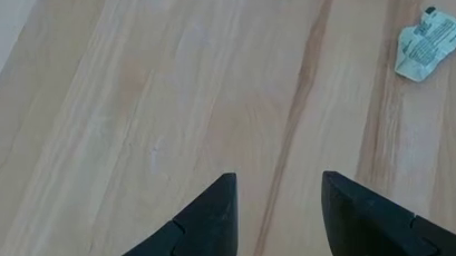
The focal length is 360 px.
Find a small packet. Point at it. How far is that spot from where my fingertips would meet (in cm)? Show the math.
Where the fingertips would meet: pixel (277, 183), depth ≈ 11.0 cm
Small packet: pixel (428, 41), depth ≈ 23.1 cm
Forward = object depth - fingertip depth = 23.1 - 11.0 = 12.1 cm
Right of the fingertips ≈ 10.9 cm
Down from the fingertips ≈ -7.0 cm
Straight-line distance = √(forward² + right² + down²) = √(12.1² + 10.9² + (-7.0)²) = 17.7 cm
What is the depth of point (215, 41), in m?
0.237
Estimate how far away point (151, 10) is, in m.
0.243
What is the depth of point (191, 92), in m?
0.227
